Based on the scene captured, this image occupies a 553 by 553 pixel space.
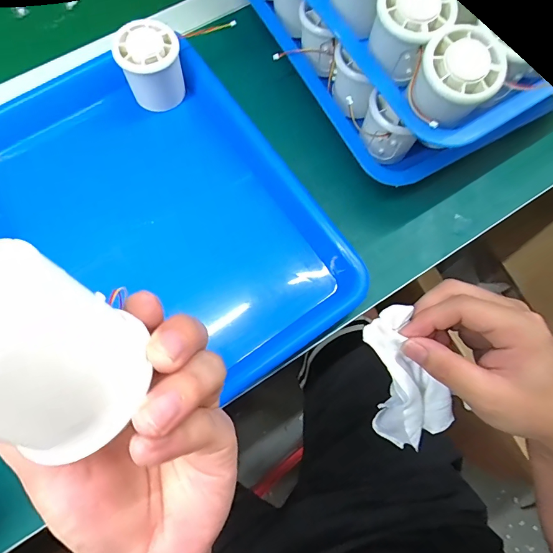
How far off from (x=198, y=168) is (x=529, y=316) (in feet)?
1.01

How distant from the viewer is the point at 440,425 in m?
0.28

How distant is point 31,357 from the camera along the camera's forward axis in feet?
0.35

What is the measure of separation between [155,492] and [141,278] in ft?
0.90

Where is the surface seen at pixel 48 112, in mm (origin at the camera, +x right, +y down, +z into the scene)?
(-217, -156, 362)

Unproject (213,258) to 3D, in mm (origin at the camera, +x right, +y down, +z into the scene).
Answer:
(-67, -20, 409)

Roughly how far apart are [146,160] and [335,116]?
0.632 feet

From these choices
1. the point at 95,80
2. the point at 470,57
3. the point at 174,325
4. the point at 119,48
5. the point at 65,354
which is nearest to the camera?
the point at 65,354

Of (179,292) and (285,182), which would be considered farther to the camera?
(179,292)

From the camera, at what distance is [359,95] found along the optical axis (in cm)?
34.5

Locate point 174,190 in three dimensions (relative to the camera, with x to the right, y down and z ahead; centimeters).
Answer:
(-10.6, -8.9, 39.5)

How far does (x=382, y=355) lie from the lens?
25.7 centimetres

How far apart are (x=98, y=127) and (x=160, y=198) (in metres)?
0.09

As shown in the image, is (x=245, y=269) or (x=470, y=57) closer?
(x=470, y=57)

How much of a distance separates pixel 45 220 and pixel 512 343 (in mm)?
409

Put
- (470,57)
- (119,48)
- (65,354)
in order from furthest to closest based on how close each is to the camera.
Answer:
(119,48), (470,57), (65,354)

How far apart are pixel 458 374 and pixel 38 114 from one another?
420mm

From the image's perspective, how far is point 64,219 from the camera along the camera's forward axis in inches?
15.06

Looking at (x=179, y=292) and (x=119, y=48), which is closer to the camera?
(x=119, y=48)

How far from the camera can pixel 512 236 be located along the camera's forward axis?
750 mm

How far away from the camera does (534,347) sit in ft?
0.76

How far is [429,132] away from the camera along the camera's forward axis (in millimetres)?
277

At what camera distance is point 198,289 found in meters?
0.42
